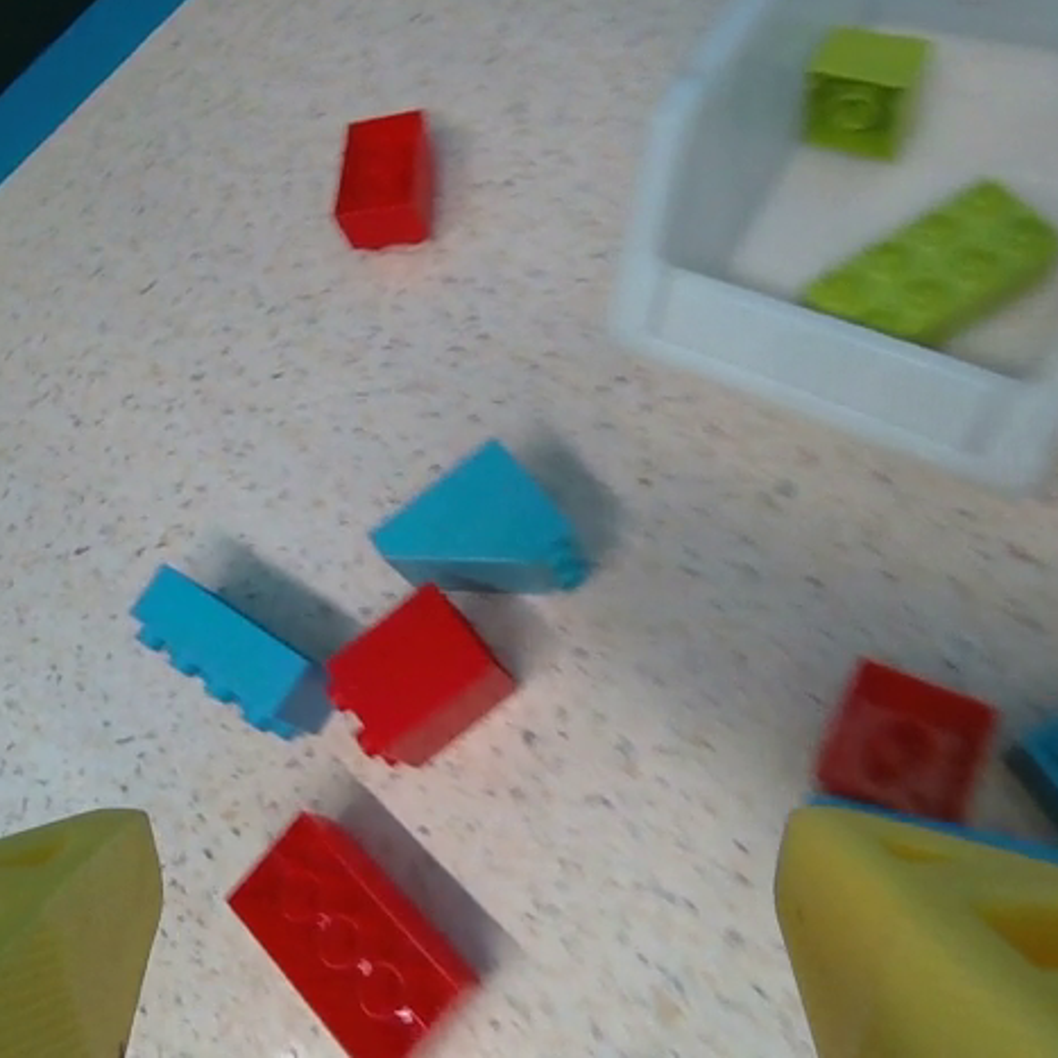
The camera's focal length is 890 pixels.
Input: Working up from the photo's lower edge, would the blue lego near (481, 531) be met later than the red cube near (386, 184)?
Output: no
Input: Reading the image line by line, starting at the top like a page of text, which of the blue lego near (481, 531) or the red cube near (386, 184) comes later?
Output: the blue lego
